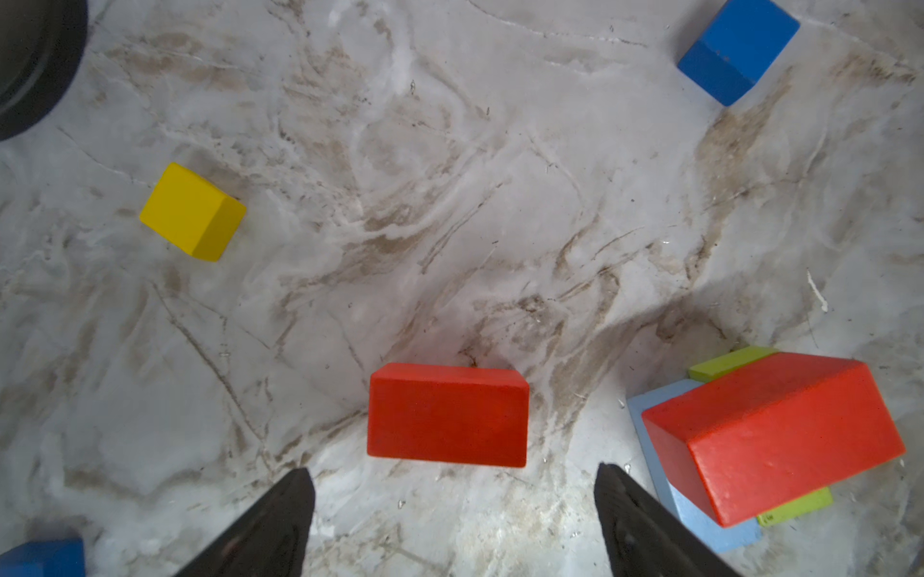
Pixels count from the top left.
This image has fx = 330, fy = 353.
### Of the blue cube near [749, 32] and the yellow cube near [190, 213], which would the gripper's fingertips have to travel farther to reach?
blue cube

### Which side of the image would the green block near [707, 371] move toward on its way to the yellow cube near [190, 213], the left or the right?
left

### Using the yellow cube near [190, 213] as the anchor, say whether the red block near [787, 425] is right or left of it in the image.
right

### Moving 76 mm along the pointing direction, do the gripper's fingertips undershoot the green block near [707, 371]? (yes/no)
no

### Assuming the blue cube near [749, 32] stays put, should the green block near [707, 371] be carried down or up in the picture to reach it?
up

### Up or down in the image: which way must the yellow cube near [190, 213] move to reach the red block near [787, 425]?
down

